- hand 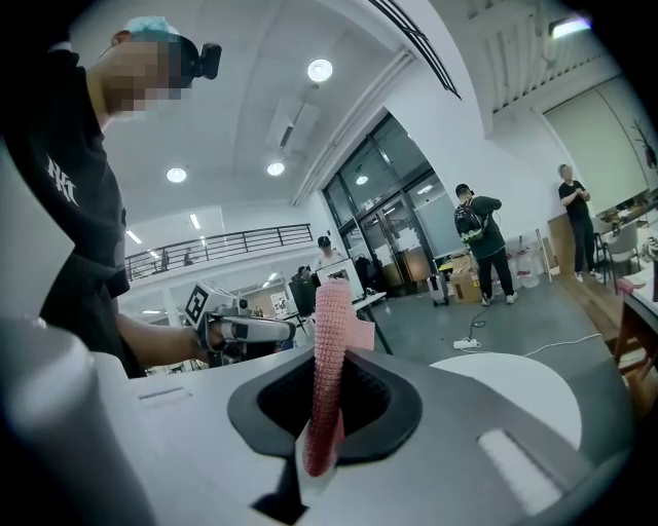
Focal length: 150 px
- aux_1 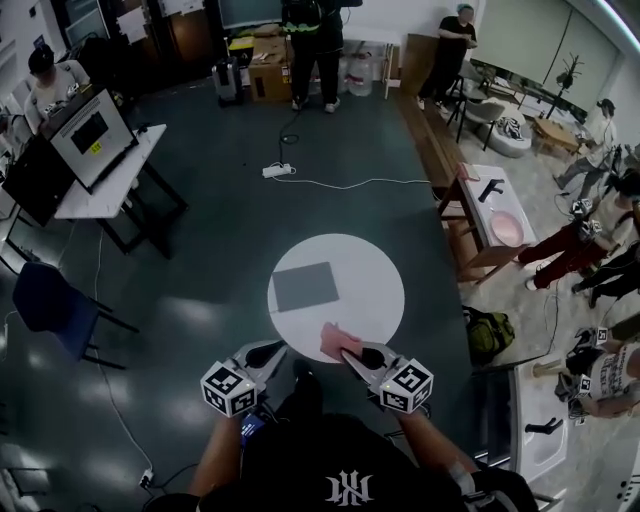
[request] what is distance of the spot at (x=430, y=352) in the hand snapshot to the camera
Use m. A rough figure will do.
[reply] 1.4
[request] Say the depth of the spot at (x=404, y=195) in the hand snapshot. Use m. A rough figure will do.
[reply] 3.4
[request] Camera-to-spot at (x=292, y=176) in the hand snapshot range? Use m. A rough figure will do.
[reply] 5.7
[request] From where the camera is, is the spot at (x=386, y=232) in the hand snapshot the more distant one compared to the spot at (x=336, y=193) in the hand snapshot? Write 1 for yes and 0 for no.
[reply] 0
